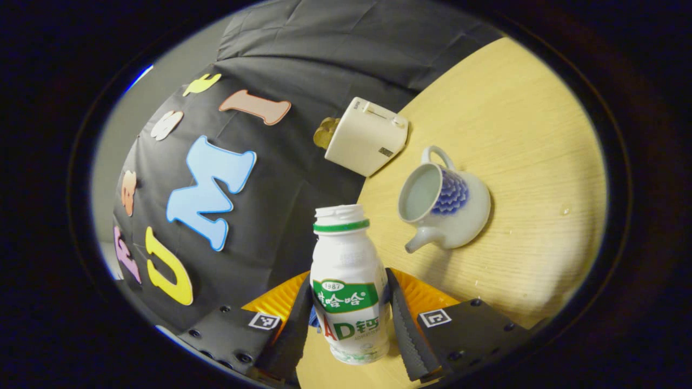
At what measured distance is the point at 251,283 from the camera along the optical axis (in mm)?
428

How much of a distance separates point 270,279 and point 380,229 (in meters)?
0.396

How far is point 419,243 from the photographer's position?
0.418ft

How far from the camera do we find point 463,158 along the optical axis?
0.173 metres

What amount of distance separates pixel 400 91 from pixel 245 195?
26.43 inches

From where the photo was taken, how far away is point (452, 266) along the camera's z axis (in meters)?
0.132

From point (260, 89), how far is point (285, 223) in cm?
63.4

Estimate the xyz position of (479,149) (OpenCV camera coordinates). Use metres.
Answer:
(0.152, -0.062, 0.148)

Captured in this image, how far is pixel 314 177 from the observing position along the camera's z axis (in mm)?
537

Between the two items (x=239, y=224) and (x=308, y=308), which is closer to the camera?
(x=308, y=308)

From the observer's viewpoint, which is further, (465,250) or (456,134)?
(456,134)

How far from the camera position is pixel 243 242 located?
0.444m

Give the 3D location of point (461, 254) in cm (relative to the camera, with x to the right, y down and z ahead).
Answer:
(10.9, 6.1, 12.9)

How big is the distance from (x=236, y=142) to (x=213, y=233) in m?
0.352

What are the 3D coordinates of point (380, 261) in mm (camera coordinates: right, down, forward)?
(24, 52, 114)

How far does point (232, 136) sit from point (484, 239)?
695 mm

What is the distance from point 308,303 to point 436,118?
377 millimetres

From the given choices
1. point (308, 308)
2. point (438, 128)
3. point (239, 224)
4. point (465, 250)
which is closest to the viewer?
point (308, 308)

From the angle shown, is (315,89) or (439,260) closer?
(439,260)

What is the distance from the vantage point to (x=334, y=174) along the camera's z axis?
55.8 cm

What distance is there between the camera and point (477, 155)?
0.494 feet

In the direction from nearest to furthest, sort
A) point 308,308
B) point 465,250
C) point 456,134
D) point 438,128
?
point 308,308 < point 465,250 < point 456,134 < point 438,128

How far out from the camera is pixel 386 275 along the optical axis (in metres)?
0.118
